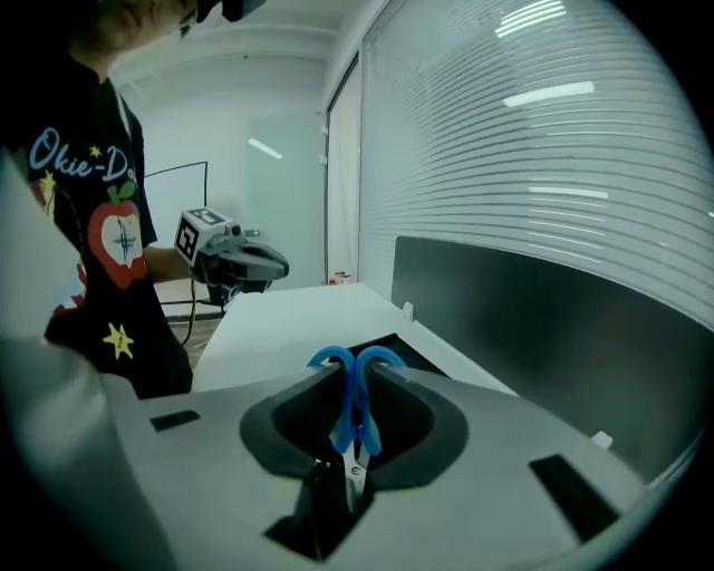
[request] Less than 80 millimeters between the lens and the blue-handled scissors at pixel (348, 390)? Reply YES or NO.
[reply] NO.
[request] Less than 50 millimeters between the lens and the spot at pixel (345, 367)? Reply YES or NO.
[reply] NO.
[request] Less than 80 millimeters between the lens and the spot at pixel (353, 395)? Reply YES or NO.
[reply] NO.
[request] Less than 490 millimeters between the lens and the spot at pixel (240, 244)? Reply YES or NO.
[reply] YES.
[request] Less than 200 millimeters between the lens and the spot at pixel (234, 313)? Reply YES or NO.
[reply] NO.
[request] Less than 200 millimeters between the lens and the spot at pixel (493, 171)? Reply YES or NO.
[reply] NO.
